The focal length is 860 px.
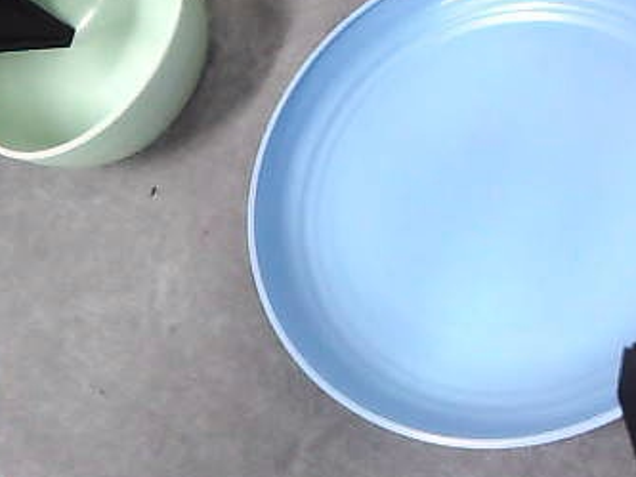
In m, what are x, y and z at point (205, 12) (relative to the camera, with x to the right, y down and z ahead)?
(-0.056, -0.112, 0.418)

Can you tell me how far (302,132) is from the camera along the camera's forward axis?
37.1 centimetres

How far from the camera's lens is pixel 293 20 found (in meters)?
0.418

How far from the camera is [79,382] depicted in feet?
1.342

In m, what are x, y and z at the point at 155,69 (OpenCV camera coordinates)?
(-0.074, -0.077, 0.384)

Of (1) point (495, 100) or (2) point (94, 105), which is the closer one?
(1) point (495, 100)

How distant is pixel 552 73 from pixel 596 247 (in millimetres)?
75

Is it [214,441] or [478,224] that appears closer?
[478,224]

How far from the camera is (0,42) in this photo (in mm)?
431

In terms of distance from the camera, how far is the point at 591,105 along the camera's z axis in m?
0.335

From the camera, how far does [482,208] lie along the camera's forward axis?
1.108 feet

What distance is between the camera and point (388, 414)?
1.026 feet

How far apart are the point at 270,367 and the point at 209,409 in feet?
0.109

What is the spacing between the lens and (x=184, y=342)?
38.9cm

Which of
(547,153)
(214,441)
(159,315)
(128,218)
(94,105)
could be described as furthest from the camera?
(94,105)

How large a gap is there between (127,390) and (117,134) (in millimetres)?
117

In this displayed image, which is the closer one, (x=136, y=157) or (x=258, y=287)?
(x=258, y=287)

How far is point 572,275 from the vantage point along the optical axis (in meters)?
0.316

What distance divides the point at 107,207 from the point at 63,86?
78 mm

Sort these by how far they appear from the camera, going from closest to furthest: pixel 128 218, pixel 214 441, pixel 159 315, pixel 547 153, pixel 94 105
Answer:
pixel 547 153 → pixel 214 441 → pixel 159 315 → pixel 128 218 → pixel 94 105

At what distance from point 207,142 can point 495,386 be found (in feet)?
0.611

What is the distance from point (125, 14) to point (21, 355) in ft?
0.613

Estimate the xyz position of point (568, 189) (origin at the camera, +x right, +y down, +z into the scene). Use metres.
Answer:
(0.095, -0.019, 0.327)
